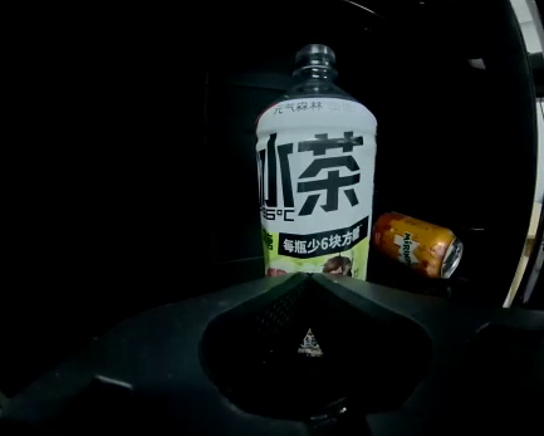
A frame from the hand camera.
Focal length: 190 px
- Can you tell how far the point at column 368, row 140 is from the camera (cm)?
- 10.4 centimetres
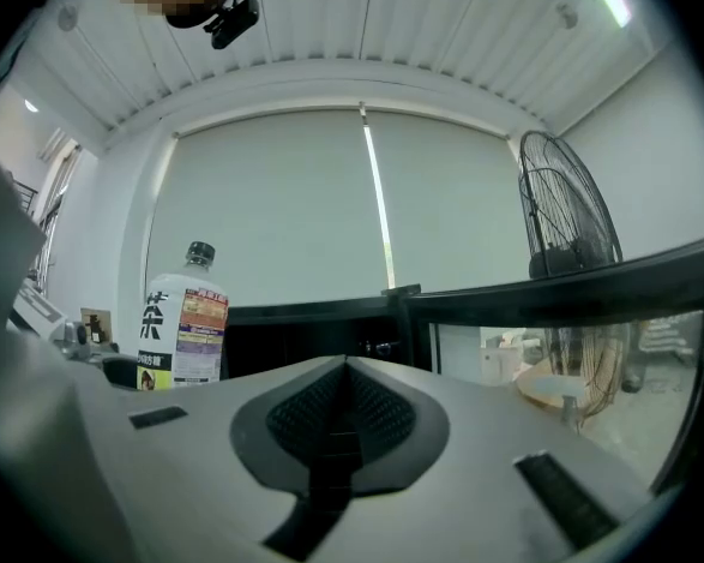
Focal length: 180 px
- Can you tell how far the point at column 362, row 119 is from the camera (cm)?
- 121.0 centimetres
